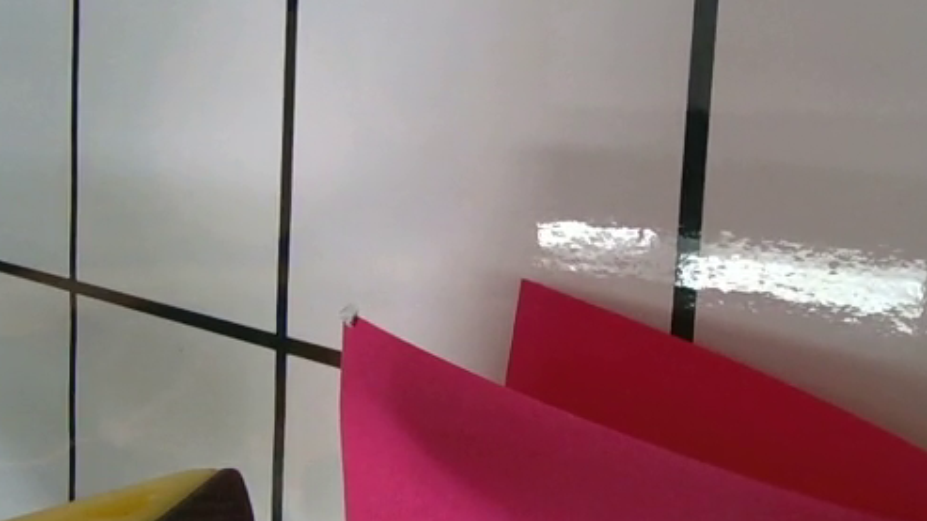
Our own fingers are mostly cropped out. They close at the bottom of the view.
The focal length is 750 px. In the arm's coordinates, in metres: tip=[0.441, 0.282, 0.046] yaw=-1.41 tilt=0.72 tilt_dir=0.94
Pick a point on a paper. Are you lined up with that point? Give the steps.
Paper: pixel (645, 505)
Going straight down, the gripper lands at: (614, 489)
Error right in the image ~ 0.005 m
Error up in the image ~ -0.001 m
Image right, in the arm's axes = (cos(yaw), sin(yaw)) = (cos(-1.41), sin(-1.41)) = (0.160, -0.987)
Image up, in the arm's axes = (-sin(yaw), cos(yaw)) = (0.987, 0.160)
Move = error right * image right + error up * image up = 0.005 * (0.160, -0.987) + (-0.001) * (0.987, 0.160) = (0.000, -0.005) m
Goal = tip + move = (0.441, 0.282) + (0.000, -0.005) = (0.441, 0.277) m
Length of the move = sqrt(0.000**2 + (-0.005)**2) = 0.005 m
Lined up (within 0.02 m)? 0.005 < 0.02, so yes
